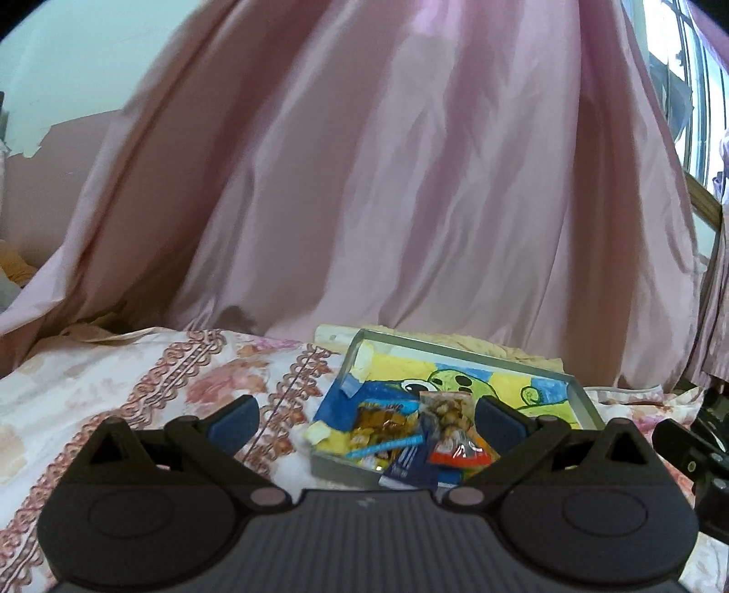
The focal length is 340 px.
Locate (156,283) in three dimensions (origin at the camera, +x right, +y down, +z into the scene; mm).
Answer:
(-366, -56, 502)

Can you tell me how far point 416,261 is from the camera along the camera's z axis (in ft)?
1.82

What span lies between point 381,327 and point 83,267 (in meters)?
0.49

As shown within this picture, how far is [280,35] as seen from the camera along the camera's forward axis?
33.7 cm

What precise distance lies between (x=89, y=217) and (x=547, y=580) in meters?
0.41

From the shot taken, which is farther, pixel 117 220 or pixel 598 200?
pixel 598 200

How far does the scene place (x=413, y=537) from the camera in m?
0.05

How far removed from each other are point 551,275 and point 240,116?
1.882ft

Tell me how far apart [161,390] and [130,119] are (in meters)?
0.31

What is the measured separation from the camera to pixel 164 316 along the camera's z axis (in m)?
0.56

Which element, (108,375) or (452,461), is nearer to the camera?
(452,461)

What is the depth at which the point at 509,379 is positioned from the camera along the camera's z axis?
472 millimetres

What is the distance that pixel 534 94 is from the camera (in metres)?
0.40

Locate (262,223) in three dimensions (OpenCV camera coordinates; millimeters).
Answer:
(-148, -130, 446)

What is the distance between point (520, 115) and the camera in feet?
1.36

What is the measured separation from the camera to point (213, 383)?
349mm

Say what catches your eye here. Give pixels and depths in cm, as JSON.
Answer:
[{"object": "tray", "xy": [456, 354], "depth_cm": 48.7}, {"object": "snack packets", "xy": [410, 434], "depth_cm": 30.1}]

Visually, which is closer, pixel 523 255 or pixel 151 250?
pixel 151 250
